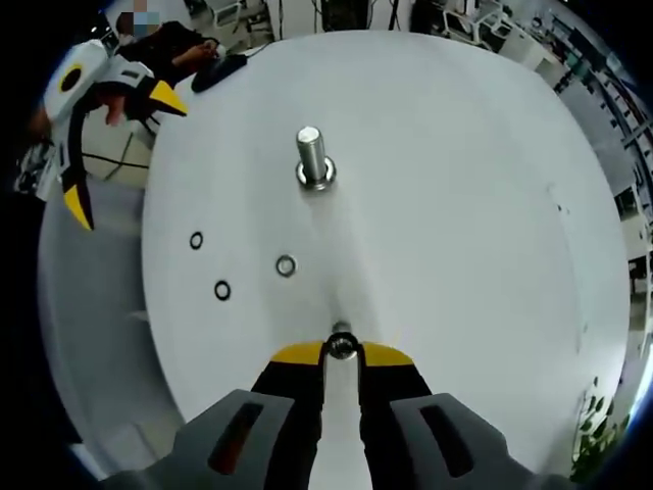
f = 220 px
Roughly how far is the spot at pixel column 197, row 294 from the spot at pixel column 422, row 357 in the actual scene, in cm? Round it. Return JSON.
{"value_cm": 22}
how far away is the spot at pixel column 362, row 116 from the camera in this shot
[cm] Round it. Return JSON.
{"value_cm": 21}
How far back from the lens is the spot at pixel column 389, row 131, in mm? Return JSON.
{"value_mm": 209}
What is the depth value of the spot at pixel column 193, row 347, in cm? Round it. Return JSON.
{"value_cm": 17}
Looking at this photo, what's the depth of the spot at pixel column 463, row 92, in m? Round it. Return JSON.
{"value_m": 0.23}
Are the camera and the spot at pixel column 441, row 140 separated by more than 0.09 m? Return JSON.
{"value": true}
